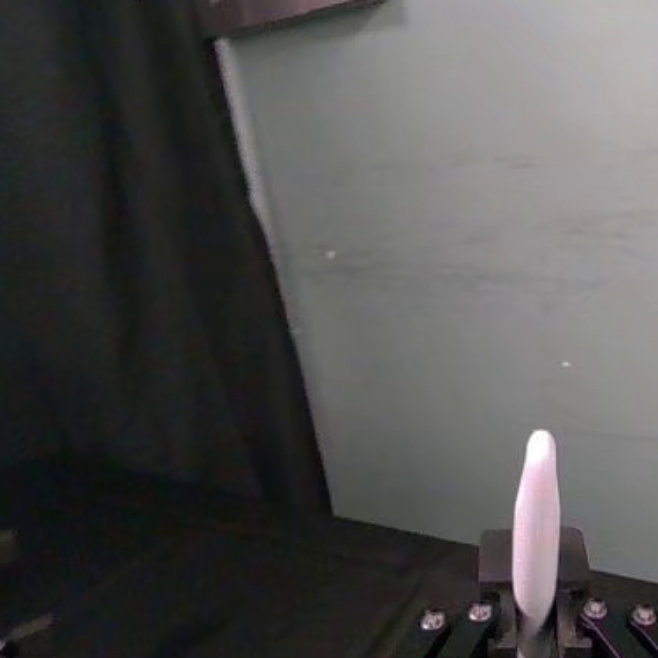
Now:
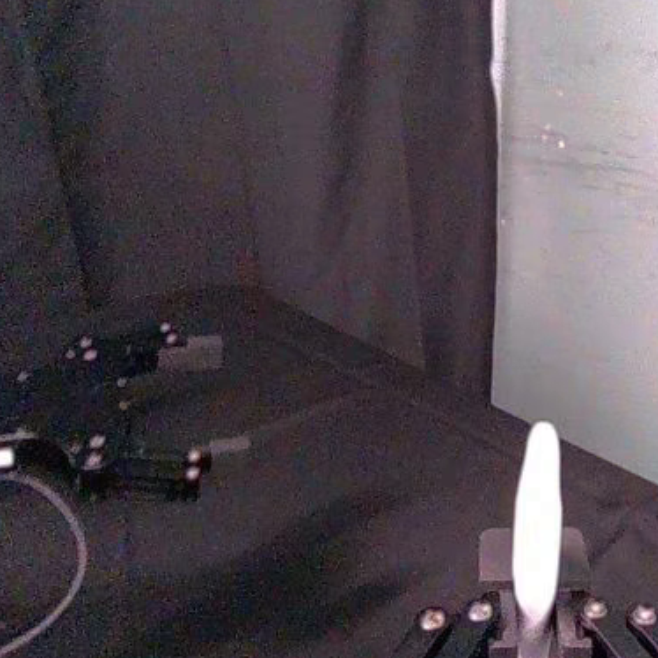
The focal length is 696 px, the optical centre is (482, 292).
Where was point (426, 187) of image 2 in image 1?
[216, 317]
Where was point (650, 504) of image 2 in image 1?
[436, 560]
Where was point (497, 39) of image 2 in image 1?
[252, 173]
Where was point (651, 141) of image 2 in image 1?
[404, 238]
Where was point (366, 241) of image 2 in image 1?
[169, 381]
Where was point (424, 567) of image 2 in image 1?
out of view
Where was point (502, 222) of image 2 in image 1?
[298, 331]
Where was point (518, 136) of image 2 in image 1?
[292, 253]
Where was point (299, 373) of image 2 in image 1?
[114, 531]
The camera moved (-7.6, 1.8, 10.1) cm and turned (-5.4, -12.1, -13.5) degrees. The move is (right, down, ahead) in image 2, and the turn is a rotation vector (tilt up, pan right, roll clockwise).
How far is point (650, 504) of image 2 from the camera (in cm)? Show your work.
Match in image 1: (436, 560)
Lens distortion: small
With the camera's turn undone = (436, 560) rotated by (5.4, 12.1, 13.5) degrees = (529, 487)
Disparity in x = 529 - 650 = -121 px
Pixels from centre = 529 - 482 = 47 px
Depth = (focal length · move right - pixels from centre · move ahead) / disparity = (696 · (-7.6) - 47 · 10.1) / (-121) = (-5289.6 - 474.7) / (-121) = -5764.3 / (-121) = 47.6 cm
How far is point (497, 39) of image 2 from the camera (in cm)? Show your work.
Match in image 1: (252, 173)
Lens distortion: small
With the camera's turn undone = (252, 173) rotated by (5.4, 12.1, 13.5) degrees = (442, 78)
Disparity in x = 442 - 497 = -55 px
Pixels from centre = 442 - 482 = -40 px
Depth = (focal length · move right - pixels from centre · move ahead) / disparity = (696 · (-7.6) - (-40) · 10.1) / (-55) = (-5289.6 - (-404)) / (-55) = -4885.6 / (-55) = 88.8 cm
